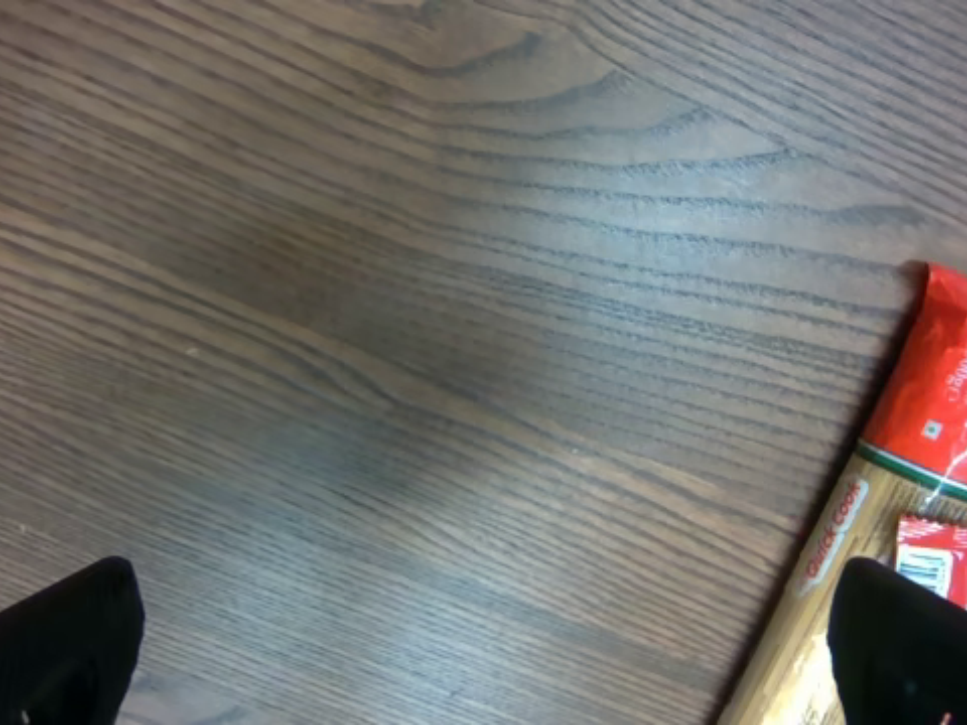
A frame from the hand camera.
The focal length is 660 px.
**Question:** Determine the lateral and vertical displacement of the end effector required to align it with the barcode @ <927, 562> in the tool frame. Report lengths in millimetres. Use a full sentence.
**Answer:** Aligning the claw with the barcode @ <927, 562> in the end effector's frame takes 150 millimetres to the right and 81 millimetres down.

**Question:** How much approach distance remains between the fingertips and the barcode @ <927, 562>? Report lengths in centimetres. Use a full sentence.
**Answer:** To be level with the barcode @ <927, 562>, the gripper must still advance 9.3 centimetres.

